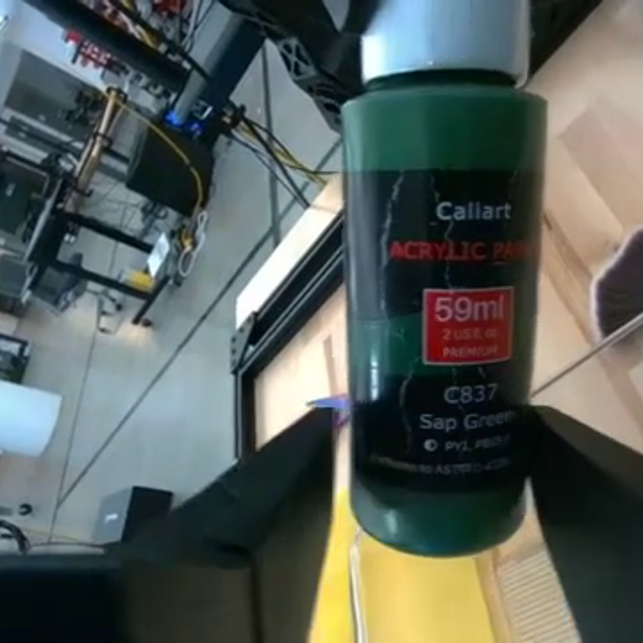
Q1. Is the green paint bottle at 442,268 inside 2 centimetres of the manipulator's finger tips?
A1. nope

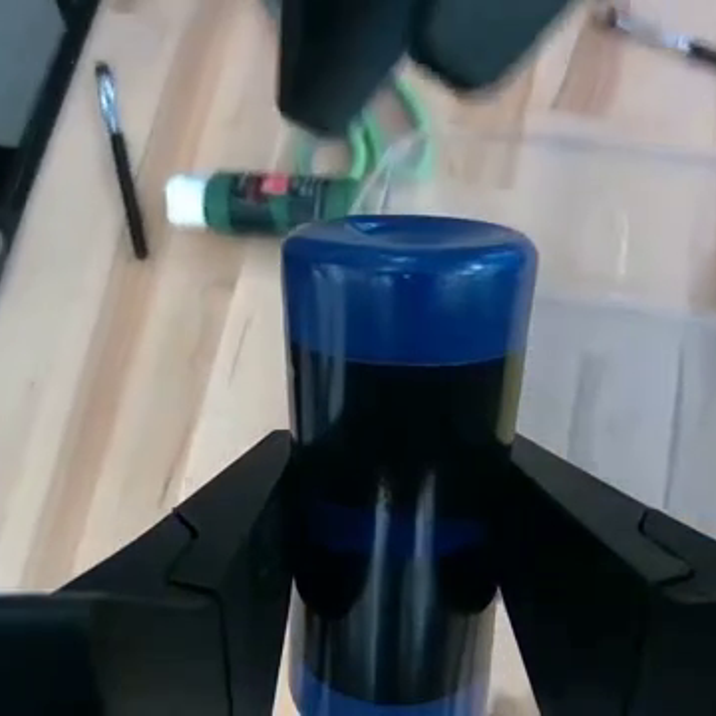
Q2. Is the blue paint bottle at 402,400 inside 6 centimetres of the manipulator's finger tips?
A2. yep

